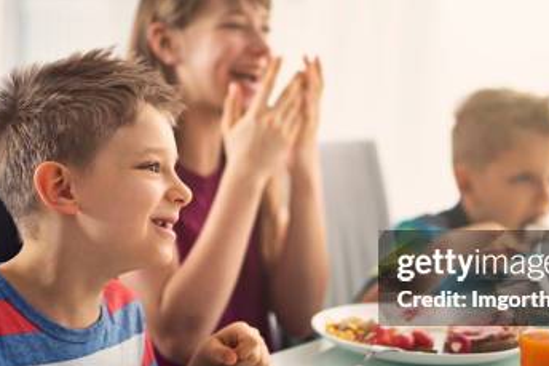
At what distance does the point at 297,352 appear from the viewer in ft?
4.64

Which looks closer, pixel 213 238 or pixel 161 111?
pixel 161 111

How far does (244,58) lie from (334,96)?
1347 millimetres

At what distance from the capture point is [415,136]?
3038 mm

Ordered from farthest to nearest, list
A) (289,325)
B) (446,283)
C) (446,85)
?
(446,85) > (289,325) > (446,283)

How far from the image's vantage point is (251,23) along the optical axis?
1869 millimetres

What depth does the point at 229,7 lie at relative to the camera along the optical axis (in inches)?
72.8

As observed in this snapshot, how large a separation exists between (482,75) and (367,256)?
0.88 meters

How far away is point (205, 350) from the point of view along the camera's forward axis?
131cm

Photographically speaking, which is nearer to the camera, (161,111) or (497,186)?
(161,111)

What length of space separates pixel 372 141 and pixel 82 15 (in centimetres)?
177

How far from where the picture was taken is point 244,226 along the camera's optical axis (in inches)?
66.5

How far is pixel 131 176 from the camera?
4.21ft

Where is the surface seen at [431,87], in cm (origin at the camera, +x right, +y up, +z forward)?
(44, 27, 299)

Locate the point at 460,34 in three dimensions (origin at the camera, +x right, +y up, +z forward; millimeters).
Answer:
(509, 407, 2914)

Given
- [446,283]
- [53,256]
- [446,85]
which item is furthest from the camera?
[446,85]

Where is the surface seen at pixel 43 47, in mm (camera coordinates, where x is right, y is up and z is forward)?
(-826, 486, 3829)

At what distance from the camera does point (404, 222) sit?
1.98 meters

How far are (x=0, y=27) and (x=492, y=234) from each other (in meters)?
2.54

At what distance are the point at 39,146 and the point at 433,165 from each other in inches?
74.4

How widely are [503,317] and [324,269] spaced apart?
1.85ft

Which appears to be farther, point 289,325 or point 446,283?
point 289,325

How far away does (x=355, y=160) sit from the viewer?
2.21 m
